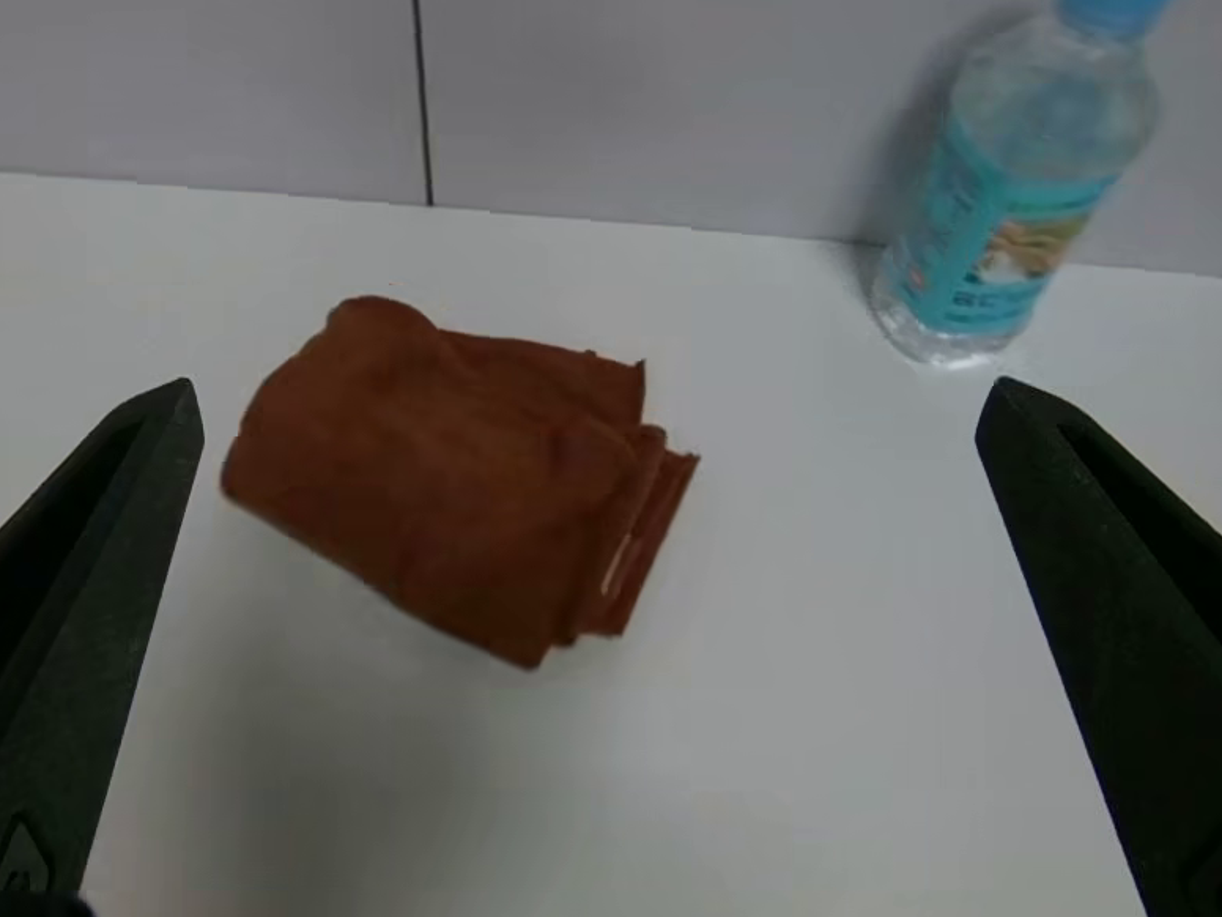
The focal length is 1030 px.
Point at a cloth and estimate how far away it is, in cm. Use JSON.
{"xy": [451, 454], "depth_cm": 37.9}
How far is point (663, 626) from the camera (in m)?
0.390
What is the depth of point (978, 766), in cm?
35.9
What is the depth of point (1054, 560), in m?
0.101
